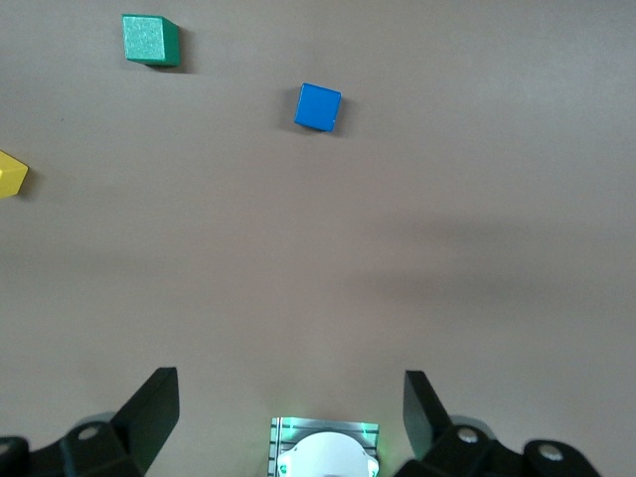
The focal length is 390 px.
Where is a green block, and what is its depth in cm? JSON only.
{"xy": [151, 37], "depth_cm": 45.5}
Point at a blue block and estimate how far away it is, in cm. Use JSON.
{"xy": [319, 103], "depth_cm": 47.7}
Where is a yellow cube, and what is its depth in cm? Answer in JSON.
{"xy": [12, 169], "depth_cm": 51.7}
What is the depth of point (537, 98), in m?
0.529
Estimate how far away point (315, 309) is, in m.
0.628
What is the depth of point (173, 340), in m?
0.645
